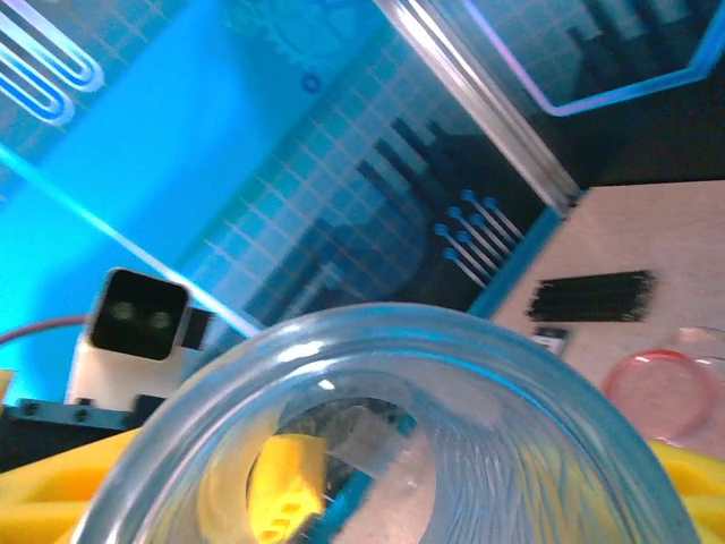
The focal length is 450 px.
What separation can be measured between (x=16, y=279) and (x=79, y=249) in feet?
0.258

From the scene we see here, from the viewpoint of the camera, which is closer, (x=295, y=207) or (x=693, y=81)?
(x=693, y=81)

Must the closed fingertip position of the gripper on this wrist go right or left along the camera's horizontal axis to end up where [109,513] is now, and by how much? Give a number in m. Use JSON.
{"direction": "left", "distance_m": 0.035}

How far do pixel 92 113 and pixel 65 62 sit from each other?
6.1 cm

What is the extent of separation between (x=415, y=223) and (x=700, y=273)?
37.2 centimetres

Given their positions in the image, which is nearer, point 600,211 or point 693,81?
point 693,81

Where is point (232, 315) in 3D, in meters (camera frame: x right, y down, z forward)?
(-0.186, 0.055, 0.628)

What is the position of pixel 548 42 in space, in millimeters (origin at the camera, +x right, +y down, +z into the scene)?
(229, -290, 545)

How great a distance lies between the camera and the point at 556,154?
2.342 ft

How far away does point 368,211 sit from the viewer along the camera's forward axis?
26.51 inches

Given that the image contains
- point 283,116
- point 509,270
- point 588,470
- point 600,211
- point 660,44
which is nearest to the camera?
point 588,470

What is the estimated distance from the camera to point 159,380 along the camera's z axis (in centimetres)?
22.7

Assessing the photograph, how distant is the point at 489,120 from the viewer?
70.4cm

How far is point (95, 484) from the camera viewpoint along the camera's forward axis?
66mm

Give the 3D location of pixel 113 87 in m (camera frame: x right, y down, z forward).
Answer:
(-0.309, -0.233, 0.542)

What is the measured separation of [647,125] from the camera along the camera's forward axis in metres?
0.544

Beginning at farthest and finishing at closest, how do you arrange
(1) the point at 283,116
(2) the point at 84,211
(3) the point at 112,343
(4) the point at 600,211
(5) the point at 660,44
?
(4) the point at 600,211 → (1) the point at 283,116 → (2) the point at 84,211 → (5) the point at 660,44 → (3) the point at 112,343

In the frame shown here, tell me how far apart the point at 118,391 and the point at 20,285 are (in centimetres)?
43.9

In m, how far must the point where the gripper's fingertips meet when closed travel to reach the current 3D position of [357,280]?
0.590

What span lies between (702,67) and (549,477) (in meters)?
0.542

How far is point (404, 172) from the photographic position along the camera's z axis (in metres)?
0.685

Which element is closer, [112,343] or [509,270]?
[112,343]

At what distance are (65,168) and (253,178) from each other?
0.739 ft

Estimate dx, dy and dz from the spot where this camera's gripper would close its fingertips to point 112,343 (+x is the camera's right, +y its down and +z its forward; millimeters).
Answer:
(-125, -2, 123)

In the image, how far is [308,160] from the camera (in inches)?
24.92

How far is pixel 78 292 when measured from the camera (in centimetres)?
56.0

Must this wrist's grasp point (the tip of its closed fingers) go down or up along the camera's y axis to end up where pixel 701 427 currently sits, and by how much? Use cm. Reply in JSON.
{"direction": "down", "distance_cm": 4.6}
